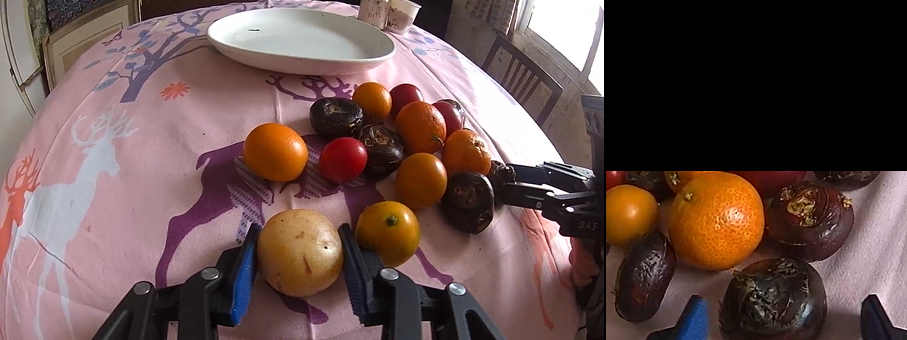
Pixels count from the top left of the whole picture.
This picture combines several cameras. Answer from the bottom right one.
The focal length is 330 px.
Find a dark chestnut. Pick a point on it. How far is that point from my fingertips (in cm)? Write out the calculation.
Where the fingertips would meet: at (788, 309), depth: about 12.9 cm
Dark chestnut: at (773, 309), depth: about 11.3 cm
Ahead = object depth - fingertip depth = 11.3 - 12.9 = -1.6 cm
Right of the fingertips: about -0.5 cm
Down from the fingertips: about -0.5 cm
Total distance = sqrt(ahead^2 + right^2 + down^2) = sqrt((-1.6)^2 + (-0.5)^2 + (-0.5)^2) = 1.7 cm
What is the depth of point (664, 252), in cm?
13.9
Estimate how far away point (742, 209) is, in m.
0.14
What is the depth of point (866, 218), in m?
0.16
